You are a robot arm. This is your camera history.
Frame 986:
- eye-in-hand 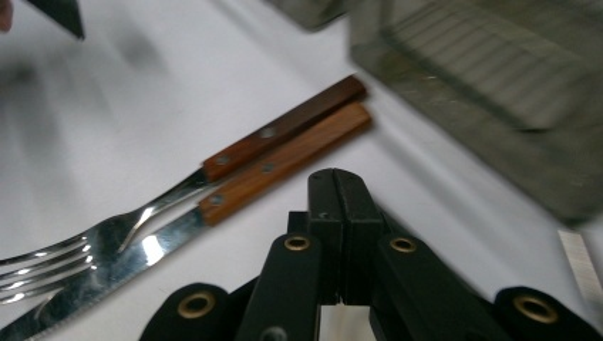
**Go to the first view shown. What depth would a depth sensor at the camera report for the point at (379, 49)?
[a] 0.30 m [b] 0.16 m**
b

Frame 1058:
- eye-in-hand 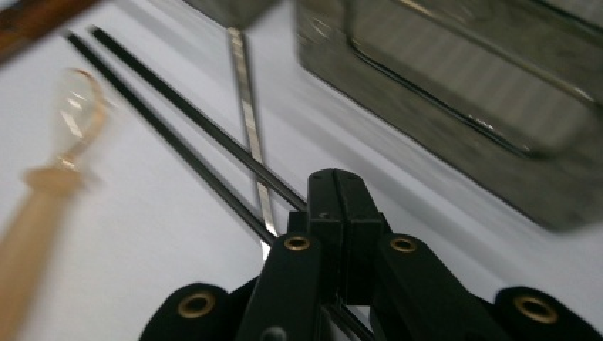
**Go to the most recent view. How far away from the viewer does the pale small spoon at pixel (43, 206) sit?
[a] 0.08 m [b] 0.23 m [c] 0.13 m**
c

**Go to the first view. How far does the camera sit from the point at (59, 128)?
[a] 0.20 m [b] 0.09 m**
a

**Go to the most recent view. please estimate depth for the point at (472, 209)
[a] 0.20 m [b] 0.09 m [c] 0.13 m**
c

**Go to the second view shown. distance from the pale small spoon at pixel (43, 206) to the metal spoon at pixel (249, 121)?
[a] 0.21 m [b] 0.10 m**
b

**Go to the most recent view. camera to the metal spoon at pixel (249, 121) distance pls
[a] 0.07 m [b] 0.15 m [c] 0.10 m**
b

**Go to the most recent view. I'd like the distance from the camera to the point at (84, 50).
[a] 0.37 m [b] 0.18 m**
b

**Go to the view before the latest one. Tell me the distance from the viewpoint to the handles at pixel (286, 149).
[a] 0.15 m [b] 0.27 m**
a

